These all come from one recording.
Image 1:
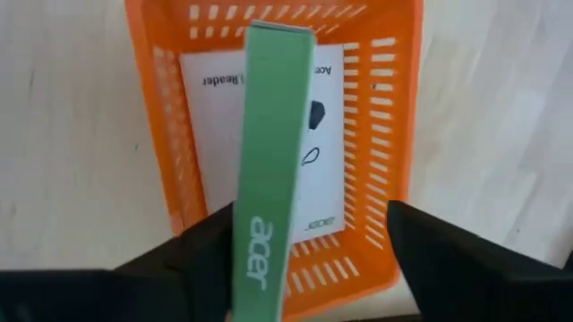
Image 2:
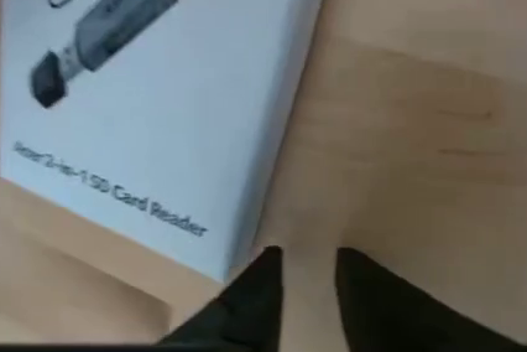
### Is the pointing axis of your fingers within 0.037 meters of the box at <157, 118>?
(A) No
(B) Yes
A

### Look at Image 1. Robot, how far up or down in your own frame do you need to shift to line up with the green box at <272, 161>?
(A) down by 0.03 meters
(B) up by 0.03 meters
B

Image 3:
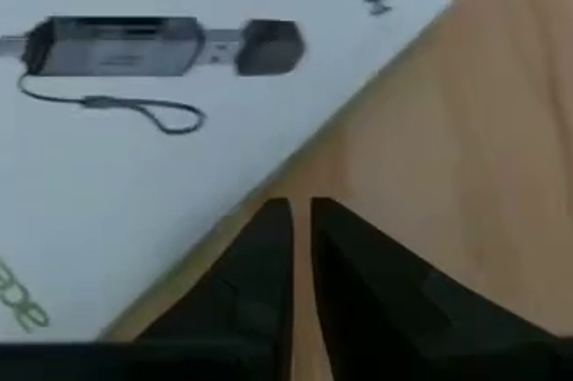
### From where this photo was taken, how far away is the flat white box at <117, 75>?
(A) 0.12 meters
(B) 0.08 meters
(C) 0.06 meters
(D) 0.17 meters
A

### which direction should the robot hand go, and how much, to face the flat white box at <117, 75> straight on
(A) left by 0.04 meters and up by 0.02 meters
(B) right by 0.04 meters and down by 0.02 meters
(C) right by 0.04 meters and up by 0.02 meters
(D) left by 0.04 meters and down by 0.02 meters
A

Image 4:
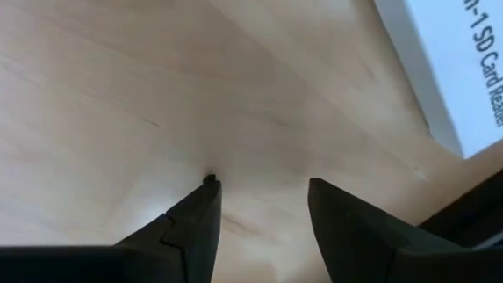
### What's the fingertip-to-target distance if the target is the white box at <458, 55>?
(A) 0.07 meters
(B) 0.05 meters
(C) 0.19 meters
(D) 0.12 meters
A

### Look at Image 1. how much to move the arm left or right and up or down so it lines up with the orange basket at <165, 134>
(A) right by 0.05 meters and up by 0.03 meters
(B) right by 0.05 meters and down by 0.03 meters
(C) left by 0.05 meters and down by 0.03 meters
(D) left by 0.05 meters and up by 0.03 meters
D

